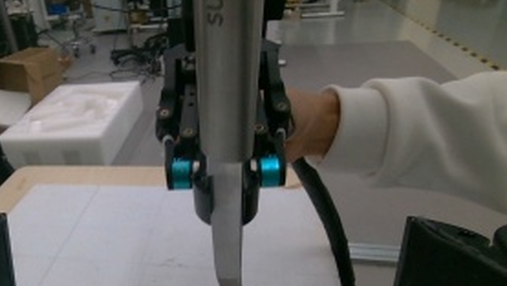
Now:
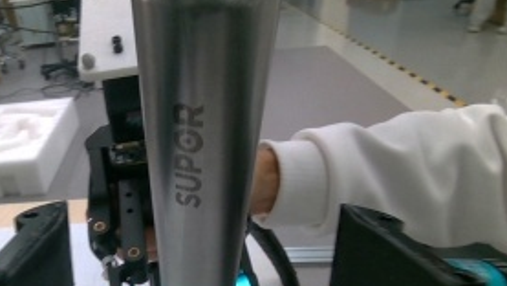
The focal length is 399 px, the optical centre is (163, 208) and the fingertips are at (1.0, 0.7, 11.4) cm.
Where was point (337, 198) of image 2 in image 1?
[396, 145]
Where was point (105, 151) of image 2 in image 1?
[178, 61]
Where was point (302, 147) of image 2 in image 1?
[367, 94]
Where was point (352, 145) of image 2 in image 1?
[418, 96]
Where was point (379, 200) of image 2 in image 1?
[440, 151]
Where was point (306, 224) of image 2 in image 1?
[361, 172]
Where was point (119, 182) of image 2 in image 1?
[186, 85]
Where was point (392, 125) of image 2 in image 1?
[466, 82]
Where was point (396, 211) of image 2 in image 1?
[458, 166]
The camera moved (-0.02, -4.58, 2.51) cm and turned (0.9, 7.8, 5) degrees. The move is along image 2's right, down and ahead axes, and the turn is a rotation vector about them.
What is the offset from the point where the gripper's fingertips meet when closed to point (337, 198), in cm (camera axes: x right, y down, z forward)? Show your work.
Same point in image 1: (396, 145)
Lens distortion: small
Corrected for the turn = (396, 145) rotated by (-0.9, -7.8, -5) degrees = (322, 139)
Shift in y = 139 − 198 = -59 px
Pixels from centre = 139 − 208 = -69 px
Depth = (focal length × move down − pixels from centre × move ahead) / shift = (399 × (-4.58) − (-69) × 2.51) / (-59) = (-1827.42 − (-173.19)) / (-59) = -1654.23 / (-59) = 28.0 cm
Right of the camera = (x − centre x) × depth / focal length = (337 − 163) × 28.0 / 399 = 12.2 cm
Down from the camera = (y − centre y) × depth / focal length = (198 − 208) × 28.0 / 399 = -0.7 cm
Offset = (right, down, depth) − fingertips = (12.2, -0.7, 28.0) − (1.0, 0.7, 11.4) = (11.2, -1.4, 16.6) cm
Is that point where the fingertips would close? no
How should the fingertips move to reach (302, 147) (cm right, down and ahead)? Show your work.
Same point in image 1: (367, 94)
Lens distortion: small
Corrected for the turn = (367, 94) rotated by (-0.9, -7.8, -5) degrees = (292, 93)
Shift in y = 93 − 147 = -54 px
Pixels from centre = 93 − 208 = -115 px
Depth = (focal length × move down − pixels from centre × move ahead) / shift = (399 × (-4.58) − (-115) × 2.51) / (-54) = (-1827.42 − (-288.65)) / (-54) = -1538.77 / (-54) = 28.5 cm
Right of the camera = (x − centre x) × depth / focal length = (302 − 163) × 28.5 / 399 = 9.9 cm
Down from the camera = (y − centre y) × depth / focal length = (147 − 208) × 28.5 / 399 = -4.4 cm
Offset = (right, down, depth) − fingertips = (9.9, -4.4, 28.5) − (1.0, 0.7, 11.4) = (8.9, -5.1, 17.1) cm
Is that point where the fingertips would close? no
